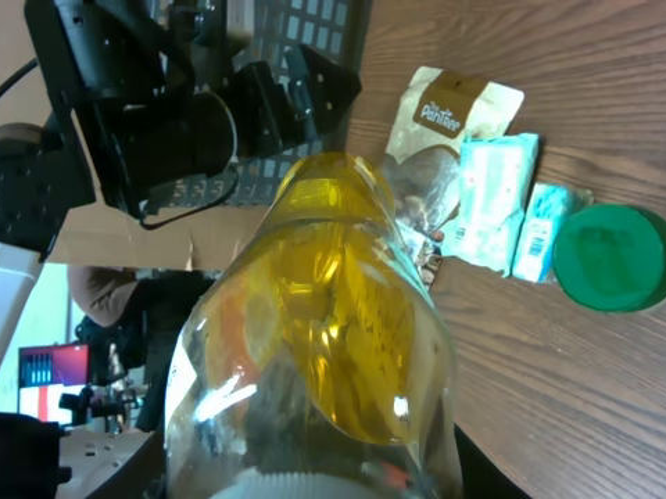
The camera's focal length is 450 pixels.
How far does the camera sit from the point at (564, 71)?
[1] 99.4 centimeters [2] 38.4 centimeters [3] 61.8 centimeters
[2]
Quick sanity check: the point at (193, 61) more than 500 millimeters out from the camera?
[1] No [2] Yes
[1]
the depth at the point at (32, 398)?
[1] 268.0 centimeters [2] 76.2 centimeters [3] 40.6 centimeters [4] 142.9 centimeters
[1]
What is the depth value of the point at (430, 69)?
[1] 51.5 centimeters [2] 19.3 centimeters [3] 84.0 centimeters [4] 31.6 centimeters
[1]
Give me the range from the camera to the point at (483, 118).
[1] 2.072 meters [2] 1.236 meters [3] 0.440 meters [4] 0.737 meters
[3]
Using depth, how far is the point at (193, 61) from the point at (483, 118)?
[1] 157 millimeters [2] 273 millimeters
[2]
